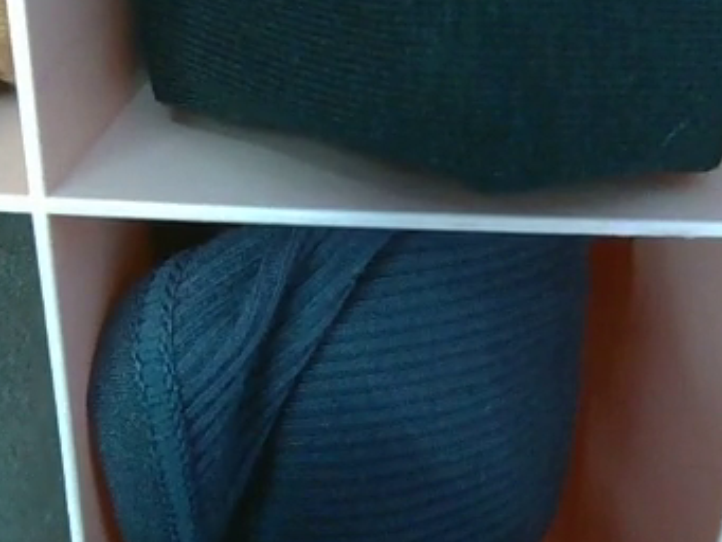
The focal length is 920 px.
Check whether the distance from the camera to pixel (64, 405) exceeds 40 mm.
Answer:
yes
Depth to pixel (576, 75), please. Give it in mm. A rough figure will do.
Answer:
65 mm
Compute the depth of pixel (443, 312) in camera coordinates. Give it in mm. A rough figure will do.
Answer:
92 mm
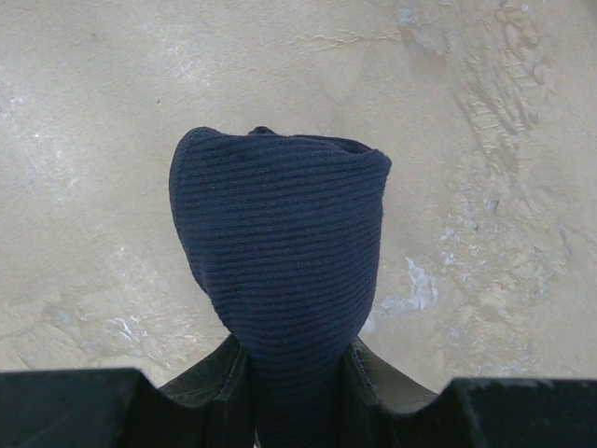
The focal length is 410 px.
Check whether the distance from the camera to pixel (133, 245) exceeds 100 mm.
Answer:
yes
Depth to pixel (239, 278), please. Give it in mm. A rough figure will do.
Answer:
99 mm
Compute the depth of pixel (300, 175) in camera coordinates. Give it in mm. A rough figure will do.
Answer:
94 mm
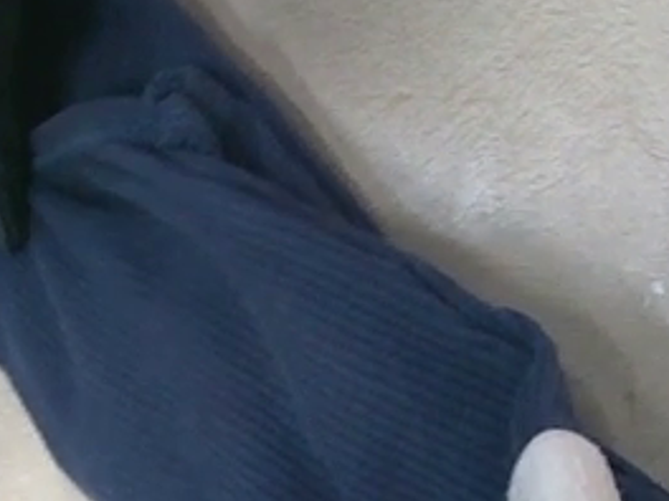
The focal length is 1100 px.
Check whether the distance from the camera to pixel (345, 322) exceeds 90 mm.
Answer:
yes
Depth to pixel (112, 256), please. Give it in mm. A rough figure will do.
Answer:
202 mm
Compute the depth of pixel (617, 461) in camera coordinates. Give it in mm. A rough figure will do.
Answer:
151 mm
